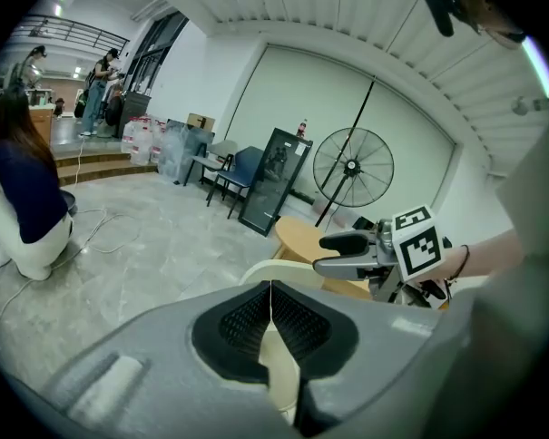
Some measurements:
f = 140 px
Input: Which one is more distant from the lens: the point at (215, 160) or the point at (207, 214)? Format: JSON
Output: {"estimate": "point at (215, 160)"}
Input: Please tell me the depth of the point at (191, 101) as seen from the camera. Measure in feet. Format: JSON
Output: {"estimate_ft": 5.3}
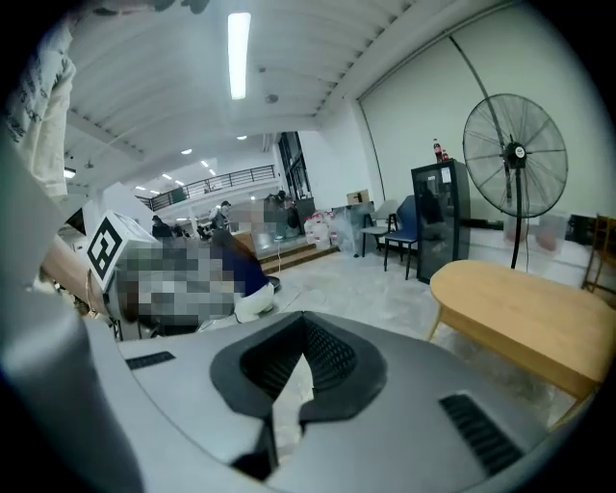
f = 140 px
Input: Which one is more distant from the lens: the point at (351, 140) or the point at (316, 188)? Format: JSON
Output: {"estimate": "point at (316, 188)"}
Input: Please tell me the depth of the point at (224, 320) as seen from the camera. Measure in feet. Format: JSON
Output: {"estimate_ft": 4.2}
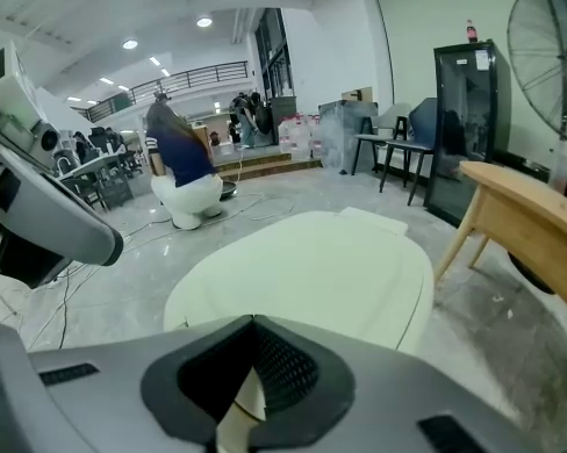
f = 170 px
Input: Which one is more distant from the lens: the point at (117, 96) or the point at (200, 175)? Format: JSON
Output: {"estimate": "point at (117, 96)"}
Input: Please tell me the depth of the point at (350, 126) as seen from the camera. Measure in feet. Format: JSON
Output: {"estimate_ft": 5.6}
